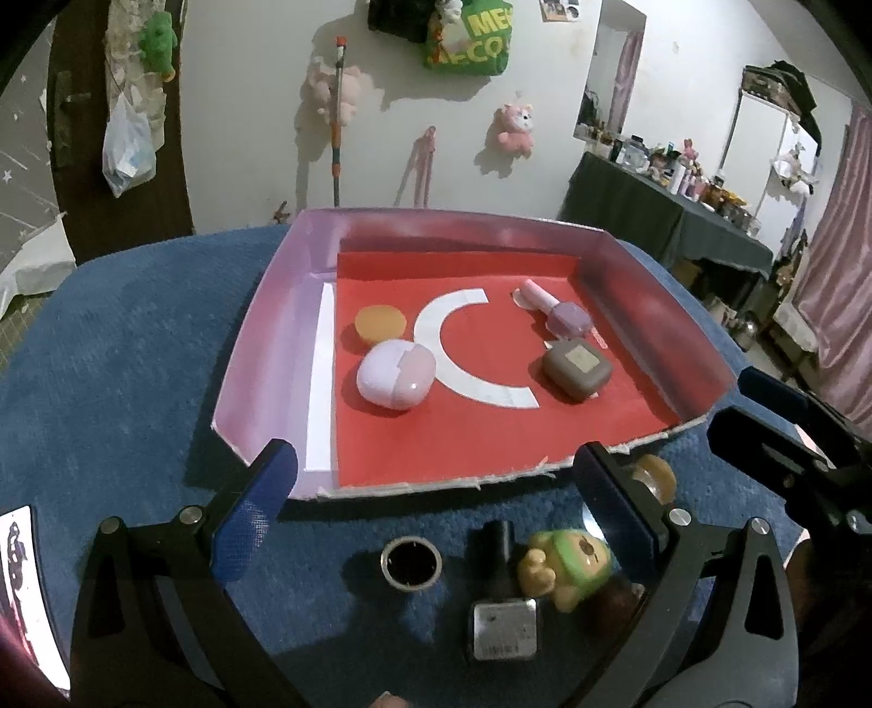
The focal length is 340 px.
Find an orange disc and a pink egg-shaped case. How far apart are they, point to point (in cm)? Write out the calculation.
Orange disc: pixel (380, 323), depth: about 24.6 cm
Pink egg-shaped case: pixel (395, 373), depth: about 20.0 cm
Offset across the image: about 3.8 cm
Depth offset = 24.6 - 20.0 = 4.6 cm
Distance = sqrt(offset across the image^2 + depth offset^2) = sqrt(3.8^2 + 4.6^2) = 6.0 cm
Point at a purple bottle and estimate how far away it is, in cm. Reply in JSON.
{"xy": [567, 319], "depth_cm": 27.3}
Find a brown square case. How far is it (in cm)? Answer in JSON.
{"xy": [578, 371], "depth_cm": 22.8}
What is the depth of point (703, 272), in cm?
163.3
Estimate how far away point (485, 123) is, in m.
1.200
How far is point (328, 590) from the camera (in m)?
0.127
